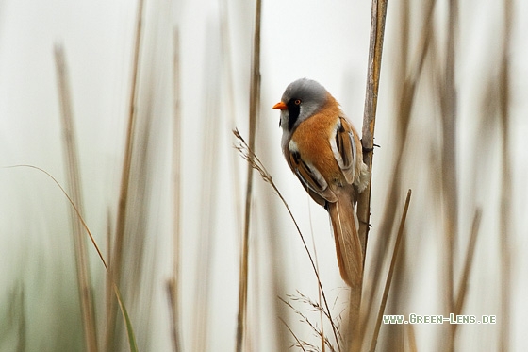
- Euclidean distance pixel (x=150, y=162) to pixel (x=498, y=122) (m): 0.196
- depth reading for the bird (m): 0.551
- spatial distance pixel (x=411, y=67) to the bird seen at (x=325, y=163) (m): 0.111
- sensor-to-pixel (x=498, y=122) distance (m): 0.474
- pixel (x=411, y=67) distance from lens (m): 0.461
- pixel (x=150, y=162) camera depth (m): 0.473
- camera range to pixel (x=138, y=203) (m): 0.465
